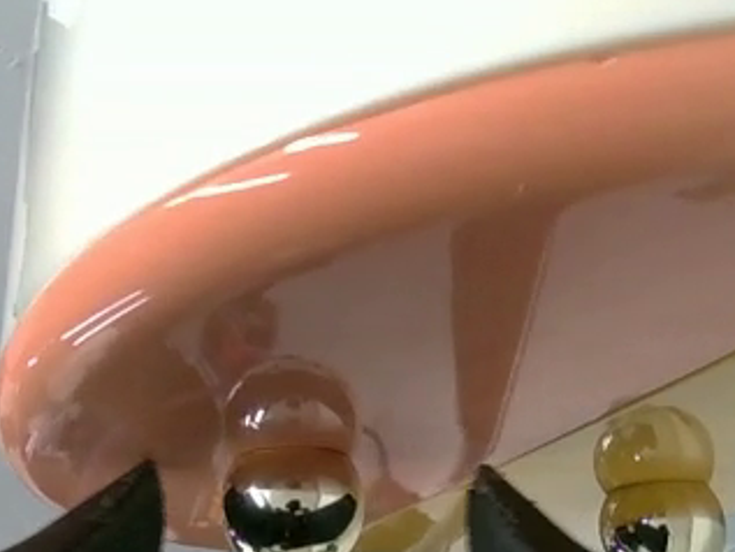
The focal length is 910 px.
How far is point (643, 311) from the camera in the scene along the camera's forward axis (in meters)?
0.10

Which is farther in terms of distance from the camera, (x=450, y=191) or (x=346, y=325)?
(x=346, y=325)

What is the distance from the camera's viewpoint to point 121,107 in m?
0.10

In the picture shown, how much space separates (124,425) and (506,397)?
0.173ft

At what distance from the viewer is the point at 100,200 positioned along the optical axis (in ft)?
0.32

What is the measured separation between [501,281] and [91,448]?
69 millimetres

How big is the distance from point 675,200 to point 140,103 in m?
0.05

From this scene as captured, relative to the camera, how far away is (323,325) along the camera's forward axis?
101mm

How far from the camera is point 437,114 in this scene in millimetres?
77

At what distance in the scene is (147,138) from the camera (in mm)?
93

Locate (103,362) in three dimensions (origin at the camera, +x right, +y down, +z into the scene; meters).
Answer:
(-0.031, 0.010, 0.105)

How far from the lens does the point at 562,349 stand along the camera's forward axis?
4.34 inches

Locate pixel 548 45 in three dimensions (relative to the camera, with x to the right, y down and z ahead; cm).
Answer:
(1.4, -1.8, 7.5)

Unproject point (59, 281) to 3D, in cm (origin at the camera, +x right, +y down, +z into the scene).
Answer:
(-3.4, 0.1, 10.0)

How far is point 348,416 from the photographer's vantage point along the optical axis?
0.13 meters

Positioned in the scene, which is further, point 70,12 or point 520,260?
point 70,12

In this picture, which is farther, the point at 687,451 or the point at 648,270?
the point at 687,451

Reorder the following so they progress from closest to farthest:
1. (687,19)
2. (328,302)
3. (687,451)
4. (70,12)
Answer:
(687,19), (328,302), (70,12), (687,451)

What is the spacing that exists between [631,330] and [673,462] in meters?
0.07

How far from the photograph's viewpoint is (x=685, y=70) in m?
0.07

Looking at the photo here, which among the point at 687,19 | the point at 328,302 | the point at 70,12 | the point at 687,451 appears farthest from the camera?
the point at 687,451

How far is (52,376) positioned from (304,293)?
3.7 centimetres

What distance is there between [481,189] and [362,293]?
0.02 m
